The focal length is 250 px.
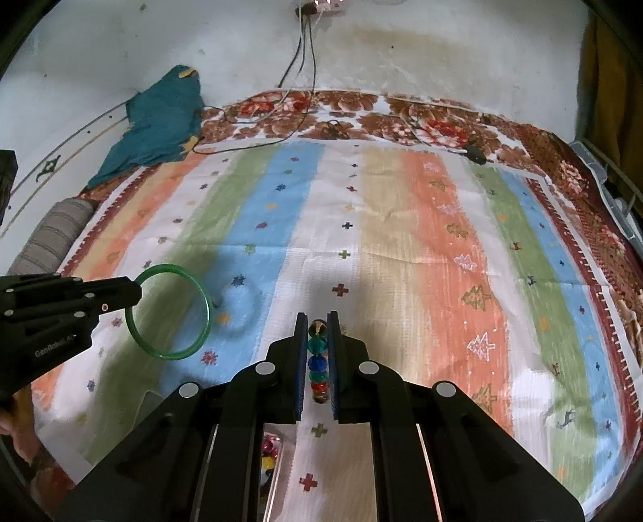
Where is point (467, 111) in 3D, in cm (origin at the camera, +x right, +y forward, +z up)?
(54.1, 66.8, 55.6)

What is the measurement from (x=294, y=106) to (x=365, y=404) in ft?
3.067

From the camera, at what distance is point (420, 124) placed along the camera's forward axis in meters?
0.643

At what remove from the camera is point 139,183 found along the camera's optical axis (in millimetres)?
566

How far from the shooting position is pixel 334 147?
1.927ft

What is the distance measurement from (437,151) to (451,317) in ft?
1.646

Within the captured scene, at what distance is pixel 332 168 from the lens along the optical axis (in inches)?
20.21

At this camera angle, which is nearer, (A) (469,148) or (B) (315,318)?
(B) (315,318)

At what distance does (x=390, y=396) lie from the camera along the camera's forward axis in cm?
6.3

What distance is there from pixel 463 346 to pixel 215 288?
33.4cm

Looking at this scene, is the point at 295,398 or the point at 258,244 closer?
the point at 295,398

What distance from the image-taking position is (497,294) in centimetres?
28.7

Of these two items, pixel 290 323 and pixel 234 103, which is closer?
pixel 290 323

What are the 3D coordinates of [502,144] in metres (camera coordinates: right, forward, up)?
(0.593, 0.574, 0.385)

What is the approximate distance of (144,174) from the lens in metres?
0.598

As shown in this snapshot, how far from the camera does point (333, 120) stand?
0.686 m

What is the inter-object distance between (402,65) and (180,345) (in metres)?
0.997
